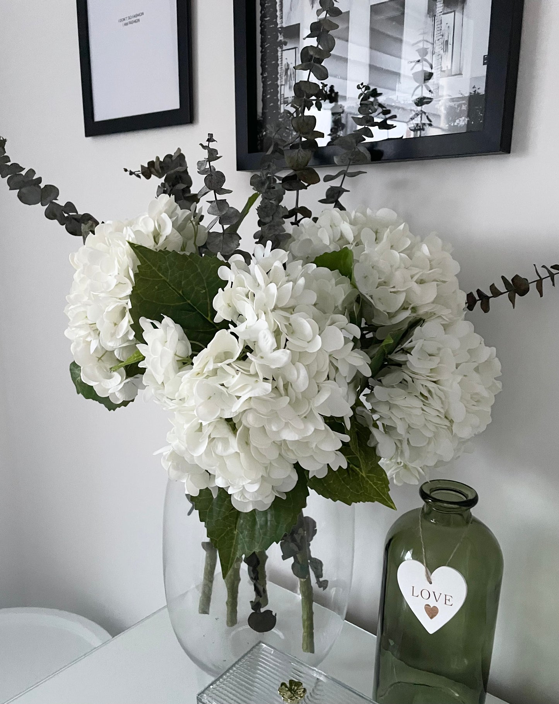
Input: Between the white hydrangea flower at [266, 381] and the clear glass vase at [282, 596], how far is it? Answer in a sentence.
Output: The distance separating the clear glass vase at [282, 596] and the white hydrangea flower at [266, 381] is roughly 36cm.
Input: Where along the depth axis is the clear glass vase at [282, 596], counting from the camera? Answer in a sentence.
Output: The depth of the clear glass vase at [282, 596] is 97cm.
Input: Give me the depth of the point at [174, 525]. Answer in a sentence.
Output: Along the camera's viewing axis, the point at [174, 525] is 96cm out.
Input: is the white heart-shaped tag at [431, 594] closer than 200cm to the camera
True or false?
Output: true
